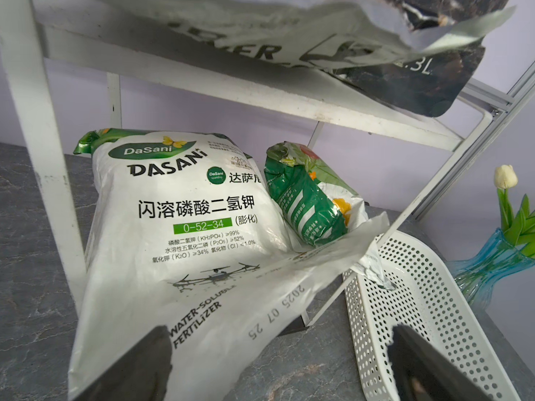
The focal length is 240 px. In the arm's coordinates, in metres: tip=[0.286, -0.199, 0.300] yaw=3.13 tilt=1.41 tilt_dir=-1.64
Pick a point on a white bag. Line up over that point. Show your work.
White bag: pixel (191, 219)
Spot straight below the gripper: below the image
Gap right in the image ≈ -0.056 m
Gap up in the image ≈ 0.118 m
Image right, in the arm's axes = (cos(yaw), sin(yaw)) = (cos(3.13), sin(3.13)) = (-1.000, 0.012)
Image up, in the arm's axes = (-sin(yaw), cos(yaw)) = (-0.012, -1.000)
Move = gap right × image right + gap up × image up = -0.056 × (-1.000, 0.012) + 0.118 × (-0.012, -1.000) = (0.055, -0.119) m
Target = tip + move = (0.286, -0.199) + (0.055, -0.119) = (0.341, -0.318) m
Length of the move = √(0.055² + (-0.119)²) = 0.131 m
Lined up before moving (within 0.02 m)? 0.131 ≥ 0.02, so no
